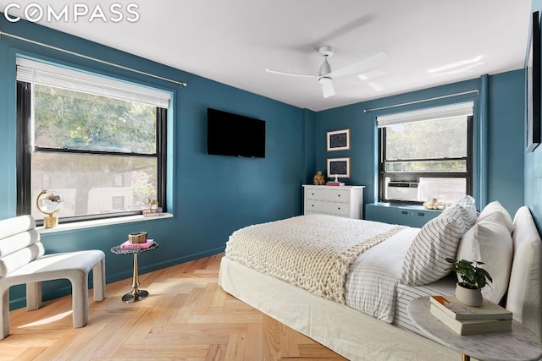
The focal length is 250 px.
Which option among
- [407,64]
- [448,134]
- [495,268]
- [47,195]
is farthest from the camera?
[448,134]

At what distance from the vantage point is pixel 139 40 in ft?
8.13

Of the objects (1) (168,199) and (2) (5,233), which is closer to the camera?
(2) (5,233)

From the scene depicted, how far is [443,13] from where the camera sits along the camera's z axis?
2014 millimetres

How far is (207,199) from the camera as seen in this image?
3.49 m

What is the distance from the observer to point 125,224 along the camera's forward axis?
2756 millimetres

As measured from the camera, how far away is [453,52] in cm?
265

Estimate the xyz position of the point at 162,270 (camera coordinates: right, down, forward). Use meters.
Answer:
(-1.29, 1.07, 3.00)

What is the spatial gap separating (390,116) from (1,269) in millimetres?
4713

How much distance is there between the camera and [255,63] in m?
2.96

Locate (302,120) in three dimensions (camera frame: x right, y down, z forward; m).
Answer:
(0.61, -1.16, 4.87)

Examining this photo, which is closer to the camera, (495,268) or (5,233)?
(495,268)

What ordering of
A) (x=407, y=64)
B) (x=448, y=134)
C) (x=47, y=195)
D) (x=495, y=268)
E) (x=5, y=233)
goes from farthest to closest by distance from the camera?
1. (x=448, y=134)
2. (x=407, y=64)
3. (x=47, y=195)
4. (x=5, y=233)
5. (x=495, y=268)

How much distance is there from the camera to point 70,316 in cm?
202

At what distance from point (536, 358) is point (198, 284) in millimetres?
2489

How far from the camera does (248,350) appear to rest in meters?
1.66

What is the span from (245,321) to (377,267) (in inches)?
44.0

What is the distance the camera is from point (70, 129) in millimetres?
2549

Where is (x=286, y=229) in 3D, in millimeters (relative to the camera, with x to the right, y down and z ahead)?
(150, 470, 2416)

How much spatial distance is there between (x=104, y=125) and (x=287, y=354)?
112 inches

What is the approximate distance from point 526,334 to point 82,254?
9.13 feet

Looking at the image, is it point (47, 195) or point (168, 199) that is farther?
point (168, 199)

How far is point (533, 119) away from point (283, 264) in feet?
5.76
